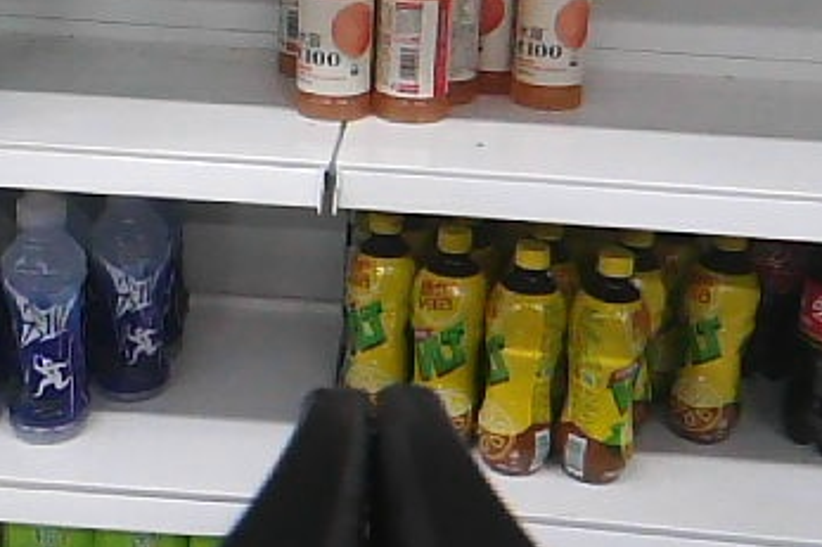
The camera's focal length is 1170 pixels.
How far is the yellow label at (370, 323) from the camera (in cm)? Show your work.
True size ≈ 5.6 cm
Edges: (347, 322), (409, 325)
Apparent size = √((409 - 347)² + (325 - 322)²) = 62 px
Depth = focal length × true size / apparent size = 1170 × 5.6 / 62 = 105.7 cm
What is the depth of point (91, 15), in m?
1.196
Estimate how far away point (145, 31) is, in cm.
119.6
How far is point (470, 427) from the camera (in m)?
1.041
